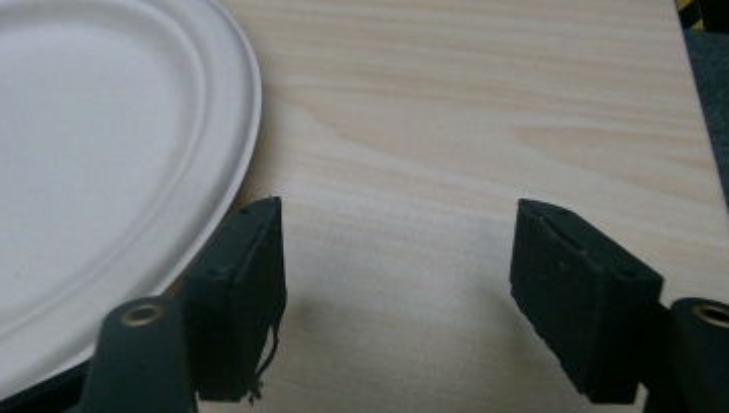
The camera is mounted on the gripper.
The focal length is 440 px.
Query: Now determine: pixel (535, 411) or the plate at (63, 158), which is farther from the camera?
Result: the plate at (63, 158)
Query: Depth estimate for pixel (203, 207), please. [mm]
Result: 111 millimeters
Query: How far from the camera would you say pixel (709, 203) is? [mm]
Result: 125 millimeters
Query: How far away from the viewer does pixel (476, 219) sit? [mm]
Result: 123 millimeters
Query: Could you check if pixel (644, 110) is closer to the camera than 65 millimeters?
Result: no
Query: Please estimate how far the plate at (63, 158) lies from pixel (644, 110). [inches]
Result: 7.2 inches
